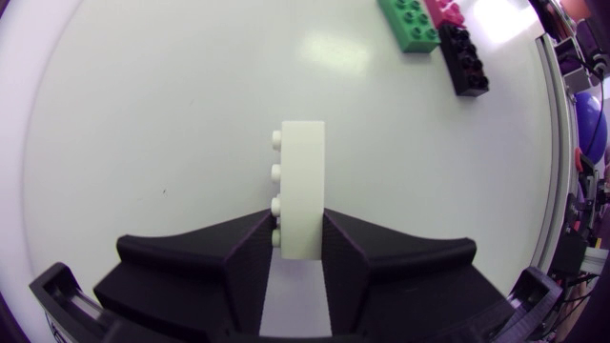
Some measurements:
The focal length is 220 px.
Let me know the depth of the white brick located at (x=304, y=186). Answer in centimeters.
11 cm
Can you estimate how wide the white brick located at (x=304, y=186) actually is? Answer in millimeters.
23 mm
